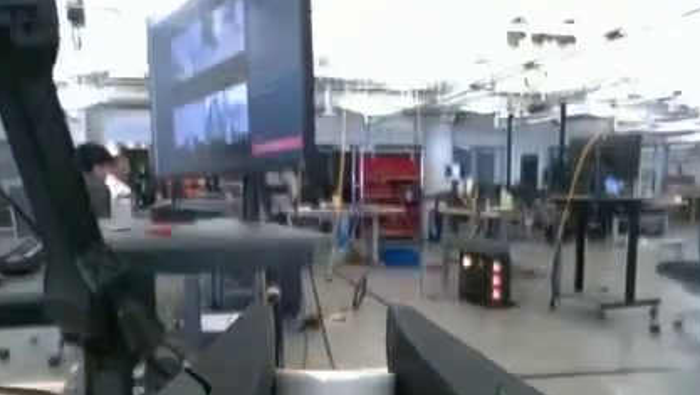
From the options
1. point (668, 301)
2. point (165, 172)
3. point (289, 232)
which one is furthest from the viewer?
point (668, 301)

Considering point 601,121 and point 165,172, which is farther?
point 601,121

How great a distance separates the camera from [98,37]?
4.549 metres

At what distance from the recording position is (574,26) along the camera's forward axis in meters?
5.148

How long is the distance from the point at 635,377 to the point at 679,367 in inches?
16.02

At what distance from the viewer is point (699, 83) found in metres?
5.145

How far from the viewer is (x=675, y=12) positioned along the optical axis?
16.409ft

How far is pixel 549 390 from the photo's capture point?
309.1 centimetres

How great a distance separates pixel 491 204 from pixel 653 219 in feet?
4.336

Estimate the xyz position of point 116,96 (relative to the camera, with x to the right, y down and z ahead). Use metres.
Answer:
(-2.065, -0.892, 4.627)

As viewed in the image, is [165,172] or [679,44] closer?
[165,172]

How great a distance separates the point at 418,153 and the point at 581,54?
1626 millimetres

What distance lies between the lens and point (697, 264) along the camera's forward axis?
420.2cm

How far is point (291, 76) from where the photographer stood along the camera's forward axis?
0.871 m

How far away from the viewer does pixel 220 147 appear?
106.4cm

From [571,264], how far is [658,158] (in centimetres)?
117.1

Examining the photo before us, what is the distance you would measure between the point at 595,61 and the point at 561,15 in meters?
0.497

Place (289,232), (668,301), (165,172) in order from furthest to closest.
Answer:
(668,301) → (165,172) → (289,232)

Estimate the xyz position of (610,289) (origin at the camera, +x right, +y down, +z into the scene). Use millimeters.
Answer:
(2290, 836, 5113)

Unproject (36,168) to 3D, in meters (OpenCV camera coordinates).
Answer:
(-0.251, -0.024, 0.407)

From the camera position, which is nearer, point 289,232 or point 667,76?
point 289,232

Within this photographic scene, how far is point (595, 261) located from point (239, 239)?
15.912 ft

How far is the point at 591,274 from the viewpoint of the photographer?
5.176 m
